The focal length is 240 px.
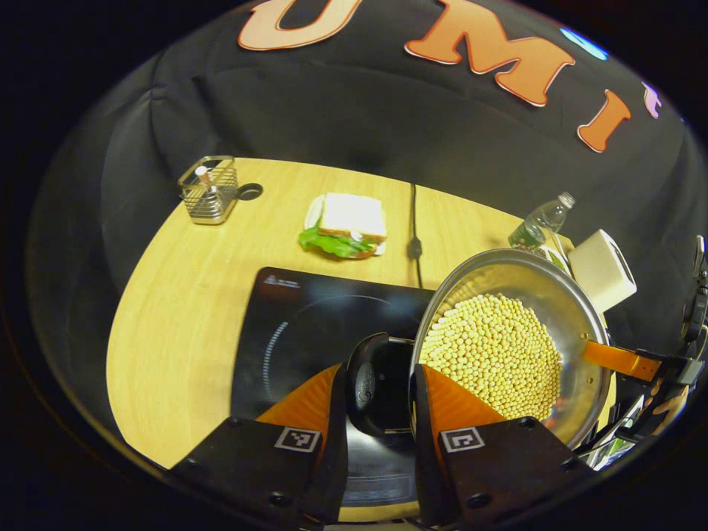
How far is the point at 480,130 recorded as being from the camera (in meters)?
0.427

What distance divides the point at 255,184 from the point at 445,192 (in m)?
0.492

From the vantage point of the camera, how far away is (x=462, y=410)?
78 millimetres

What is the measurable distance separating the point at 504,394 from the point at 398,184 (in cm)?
54.7

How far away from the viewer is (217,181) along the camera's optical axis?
29.6 centimetres

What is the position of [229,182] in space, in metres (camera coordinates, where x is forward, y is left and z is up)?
(0.351, 0.222, 0.163)

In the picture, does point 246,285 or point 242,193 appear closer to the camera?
point 246,285

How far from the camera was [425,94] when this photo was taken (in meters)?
0.364

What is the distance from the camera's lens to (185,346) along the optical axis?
0.755 ft

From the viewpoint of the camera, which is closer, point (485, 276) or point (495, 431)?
point (495, 431)

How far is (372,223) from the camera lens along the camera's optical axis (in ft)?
1.245

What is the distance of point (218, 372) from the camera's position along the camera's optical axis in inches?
8.82

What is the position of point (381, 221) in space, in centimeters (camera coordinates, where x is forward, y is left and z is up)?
(39.0, -4.6, 8.4)

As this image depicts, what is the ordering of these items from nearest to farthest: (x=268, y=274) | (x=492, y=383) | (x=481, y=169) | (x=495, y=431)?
(x=495, y=431)
(x=492, y=383)
(x=268, y=274)
(x=481, y=169)

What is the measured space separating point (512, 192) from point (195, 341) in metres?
0.834

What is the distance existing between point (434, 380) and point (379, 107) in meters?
0.568

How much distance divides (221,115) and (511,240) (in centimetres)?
83.8

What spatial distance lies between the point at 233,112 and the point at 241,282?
55.8 cm

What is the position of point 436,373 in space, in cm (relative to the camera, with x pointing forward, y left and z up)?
(12.0, -4.7, -7.3)

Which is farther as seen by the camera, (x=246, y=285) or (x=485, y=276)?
(x=246, y=285)

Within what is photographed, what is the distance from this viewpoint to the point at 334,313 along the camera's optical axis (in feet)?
0.858

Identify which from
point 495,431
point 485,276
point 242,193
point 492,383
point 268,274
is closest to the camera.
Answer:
point 495,431

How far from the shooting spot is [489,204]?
1.999ft
